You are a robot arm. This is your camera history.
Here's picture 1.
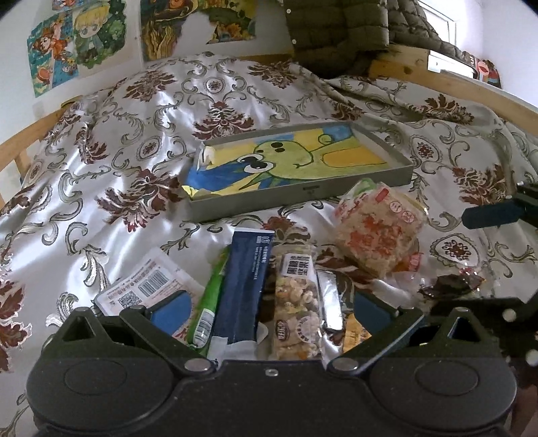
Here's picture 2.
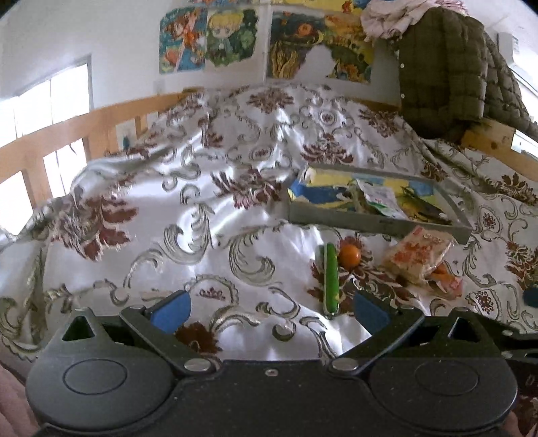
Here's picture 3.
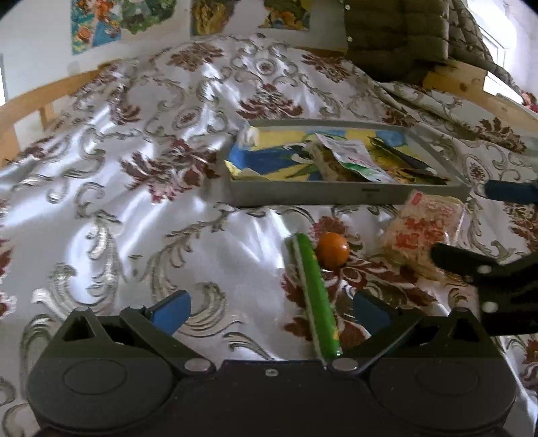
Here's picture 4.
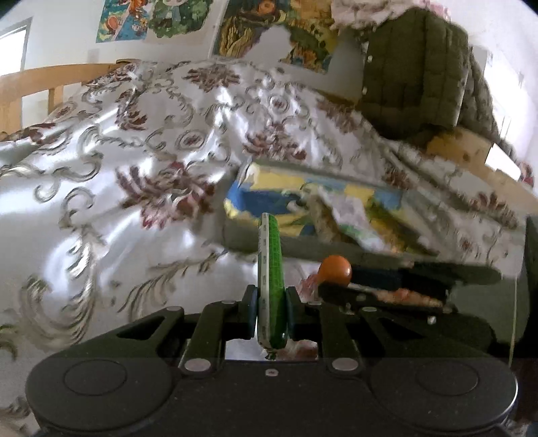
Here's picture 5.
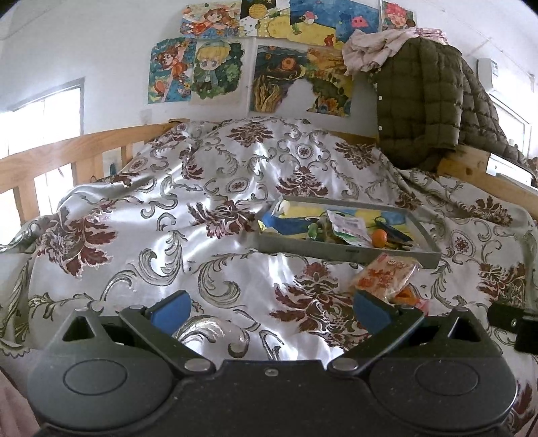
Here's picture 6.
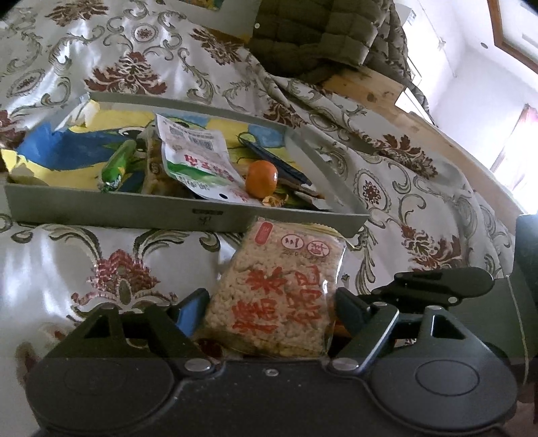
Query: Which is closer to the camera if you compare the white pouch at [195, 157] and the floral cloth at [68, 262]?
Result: floral cloth
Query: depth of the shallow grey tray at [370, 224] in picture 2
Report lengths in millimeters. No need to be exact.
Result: 393
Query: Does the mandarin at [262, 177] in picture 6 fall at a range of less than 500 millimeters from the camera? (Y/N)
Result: Y
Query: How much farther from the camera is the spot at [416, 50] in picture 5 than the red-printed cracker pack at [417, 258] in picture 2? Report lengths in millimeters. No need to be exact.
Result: 395
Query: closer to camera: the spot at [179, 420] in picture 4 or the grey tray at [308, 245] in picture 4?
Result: spot at [179, 420] in picture 4
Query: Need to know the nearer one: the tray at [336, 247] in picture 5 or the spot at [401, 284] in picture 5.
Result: spot at [401, 284] in picture 5
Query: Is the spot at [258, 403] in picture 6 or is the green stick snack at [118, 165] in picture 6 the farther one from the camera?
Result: green stick snack at [118, 165] in picture 6
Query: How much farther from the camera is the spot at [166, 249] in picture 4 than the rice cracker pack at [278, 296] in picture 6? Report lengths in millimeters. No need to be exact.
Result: 90
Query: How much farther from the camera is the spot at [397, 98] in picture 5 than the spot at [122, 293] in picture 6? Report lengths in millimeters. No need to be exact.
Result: 708
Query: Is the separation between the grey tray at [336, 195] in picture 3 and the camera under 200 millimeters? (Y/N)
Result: N
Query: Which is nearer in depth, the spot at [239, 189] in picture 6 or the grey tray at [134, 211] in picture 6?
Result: grey tray at [134, 211] in picture 6
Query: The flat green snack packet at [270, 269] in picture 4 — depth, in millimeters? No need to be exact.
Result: 156
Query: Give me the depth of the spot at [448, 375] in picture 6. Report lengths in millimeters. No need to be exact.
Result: 46
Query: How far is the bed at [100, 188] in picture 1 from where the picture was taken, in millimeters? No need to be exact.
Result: 342
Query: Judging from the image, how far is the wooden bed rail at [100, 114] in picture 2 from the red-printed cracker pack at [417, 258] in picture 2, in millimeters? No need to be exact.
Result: 666
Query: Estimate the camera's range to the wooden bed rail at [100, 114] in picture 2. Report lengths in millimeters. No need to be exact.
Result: 424
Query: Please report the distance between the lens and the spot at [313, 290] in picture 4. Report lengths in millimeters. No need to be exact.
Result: 253
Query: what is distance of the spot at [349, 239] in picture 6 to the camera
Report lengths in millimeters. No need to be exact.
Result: 276
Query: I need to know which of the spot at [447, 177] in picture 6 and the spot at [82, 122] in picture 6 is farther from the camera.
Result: spot at [447, 177] in picture 6
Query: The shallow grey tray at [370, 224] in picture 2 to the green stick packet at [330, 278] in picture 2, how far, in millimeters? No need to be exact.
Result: 150
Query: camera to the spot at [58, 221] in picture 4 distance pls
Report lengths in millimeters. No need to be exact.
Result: 161
